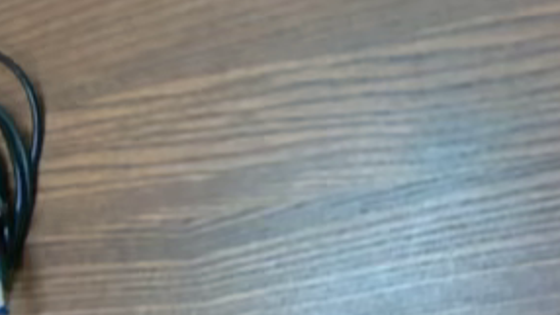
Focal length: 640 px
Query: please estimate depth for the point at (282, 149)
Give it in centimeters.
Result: 30.6 centimeters from the camera.
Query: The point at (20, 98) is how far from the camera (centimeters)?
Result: I'd estimate 34.9 centimeters.
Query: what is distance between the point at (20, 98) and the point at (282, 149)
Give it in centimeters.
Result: Around 15.6 centimeters, point to point.
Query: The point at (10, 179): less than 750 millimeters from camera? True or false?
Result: True.
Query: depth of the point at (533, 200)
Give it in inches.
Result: Somewhere near 10.8 inches.
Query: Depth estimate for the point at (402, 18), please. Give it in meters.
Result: About 0.312 meters from the camera.
